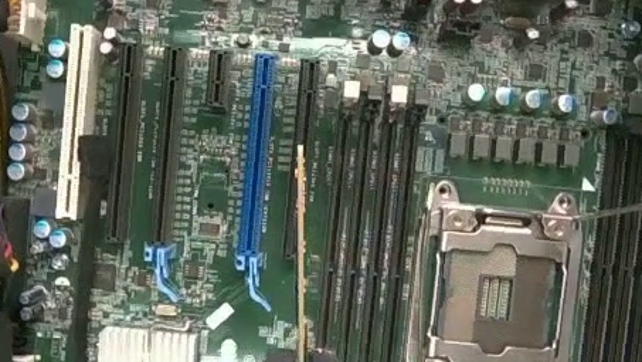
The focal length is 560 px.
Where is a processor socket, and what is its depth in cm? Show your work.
Pixel: (496, 330)
Edge pixels: (430, 290), (574, 303)
Apparent span = sqrt((574 - 430)**2 + (303 - 290)**2) = 145 px
Real span ~ 6.8 cm
Distance from the camera = focal length * real span / apparent span = 560 * 6.8 / 145 = 26.3 cm
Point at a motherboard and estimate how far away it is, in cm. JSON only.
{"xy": [474, 117], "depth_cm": 25.8}
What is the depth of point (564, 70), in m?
0.258
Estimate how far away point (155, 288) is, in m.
0.263
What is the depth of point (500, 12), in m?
0.258
